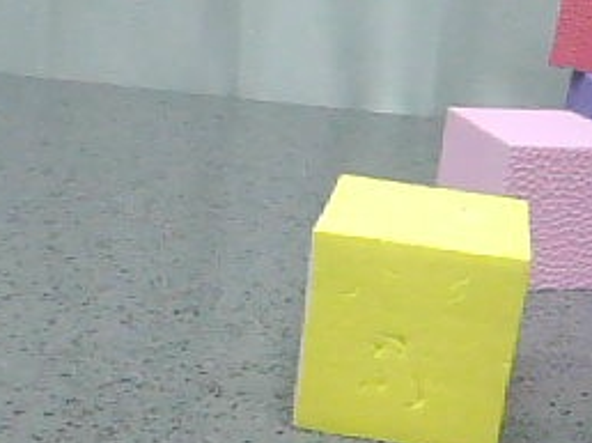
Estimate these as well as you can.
Would you say the yellow foam cube located at x=418, y=267 is wider than 0.1 meters? True or false? -> False.
Could you estimate how far the yellow foam cube located at x=418, y=267 is from the camera (meters)? No need to be exact. -> Looks like 0.30 meters.
